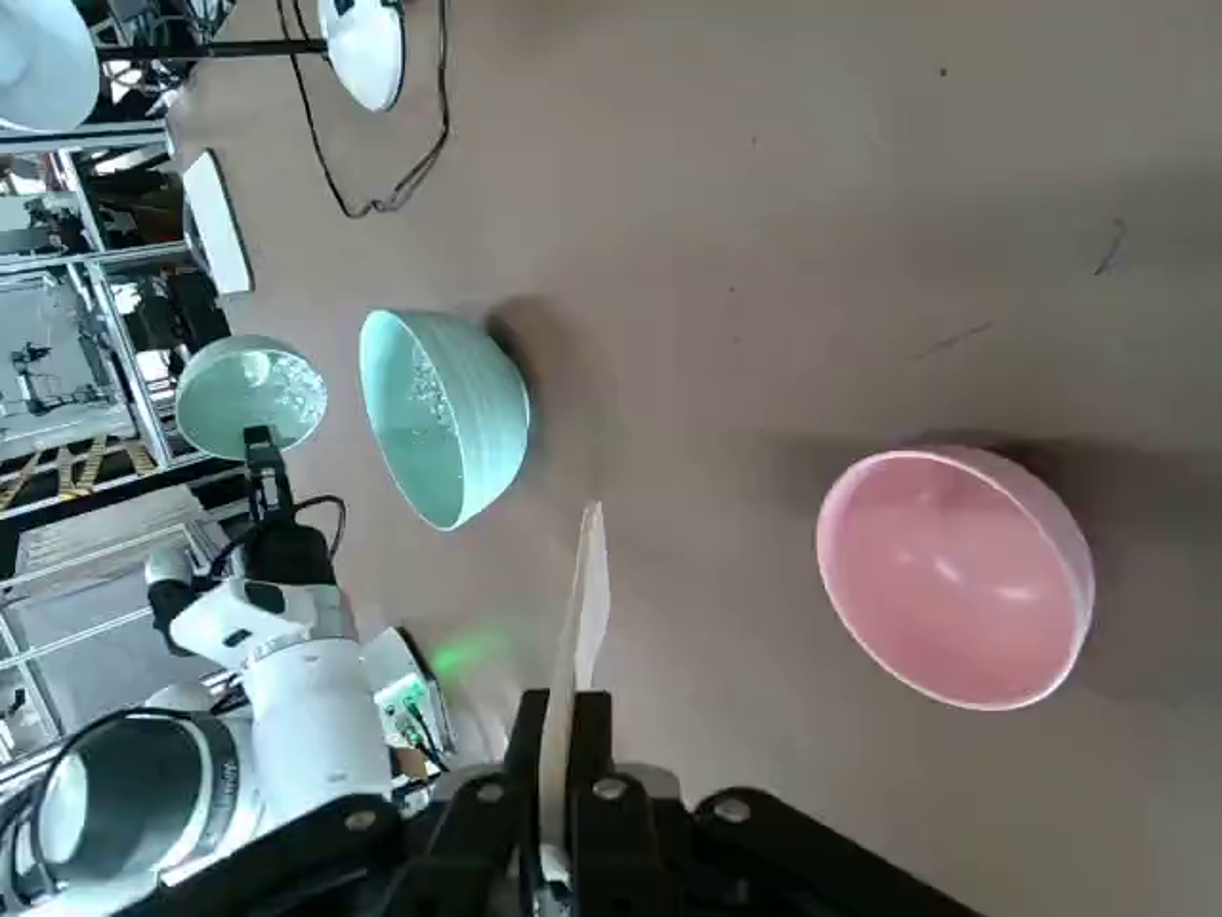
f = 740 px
Prompt: Tapping the small pale green bowl located at (417, 411) on its right edge sends it which way, away from the centre or toward the centre of the image?
Response: away from the centre

Prompt: If each half of the frame held a separate inventory, which half's inventory, left or right, would be missing the large bowl located at (249, 381)?
Response: right

